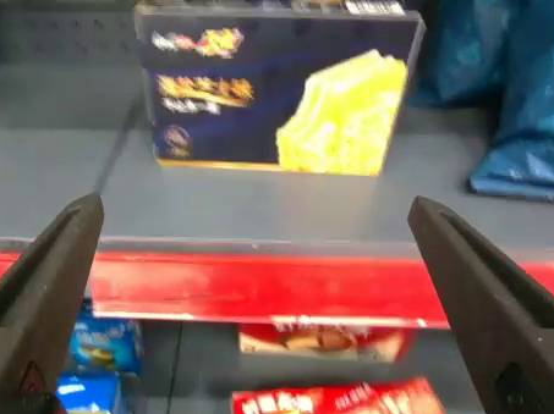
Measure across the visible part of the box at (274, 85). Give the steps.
Physical size ≈ 18.3 cm
Edges: (146, 82), (404, 89)
Apparent size = √((404 − 146)² + (89 − 82)²) = 258 px
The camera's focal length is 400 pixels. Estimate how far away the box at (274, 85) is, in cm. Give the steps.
Distance from the camera = focal length × physical size ÷ apparent size = 400 × 18.3 ÷ 258 = 28.4 cm
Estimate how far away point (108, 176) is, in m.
0.30
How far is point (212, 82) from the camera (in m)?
0.28
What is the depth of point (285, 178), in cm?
30.3
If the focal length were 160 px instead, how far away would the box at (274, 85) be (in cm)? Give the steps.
Distance from the camera = focal length × physical size ÷ apparent size = 160 × 18.3 ÷ 258 = 11.3 cm
